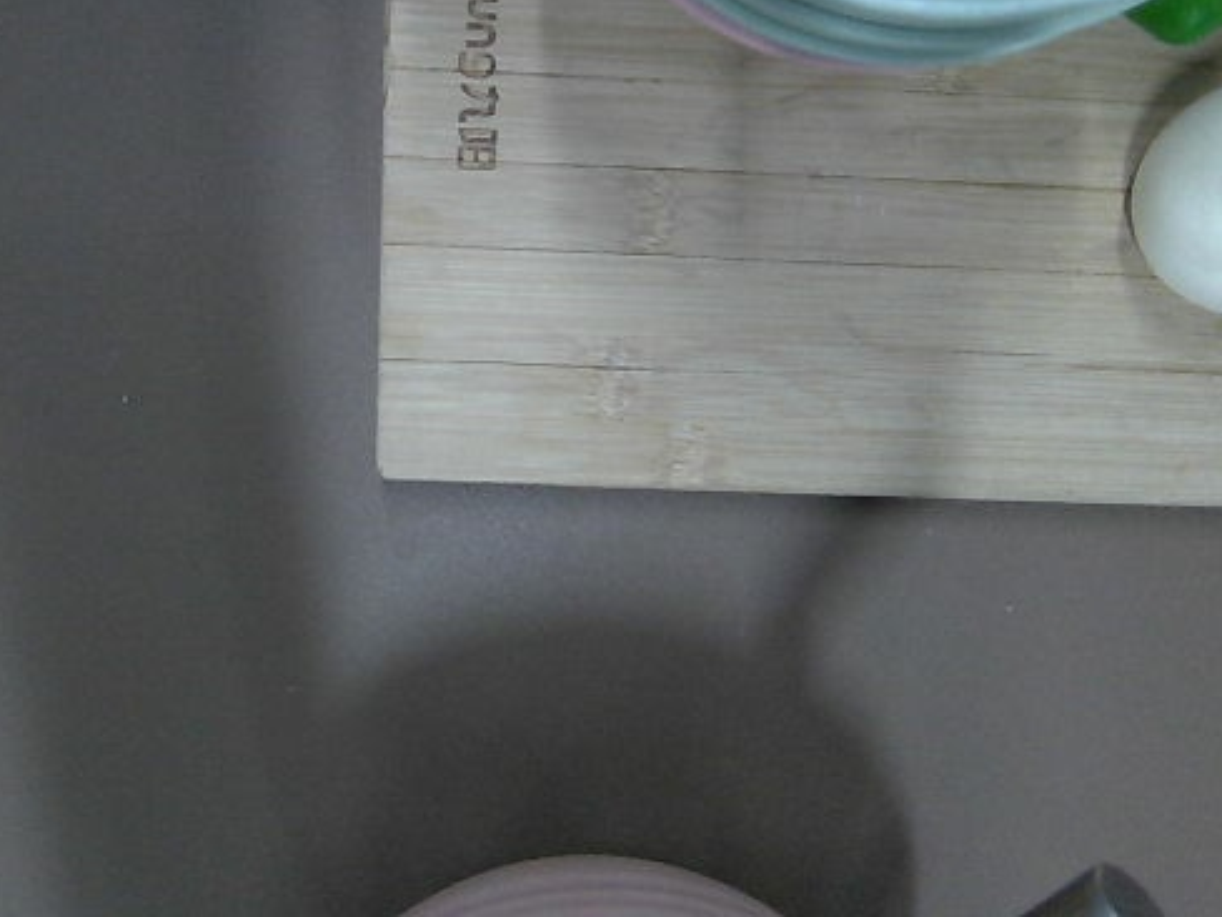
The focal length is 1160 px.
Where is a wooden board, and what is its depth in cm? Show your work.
Position in the image: (704, 289)
Edges: (388, 98), (1162, 118)
Size in the image = √((1162 - 388)² + (118 - 98)²) = 774 px
Real size ≈ 20.0 cm
Distance = focal length · real size / size in the image = 1160 · 20.0 / 774 = 30.0 cm
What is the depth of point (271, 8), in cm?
30.0
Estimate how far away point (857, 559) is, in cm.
33.4
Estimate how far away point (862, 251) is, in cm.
30.5
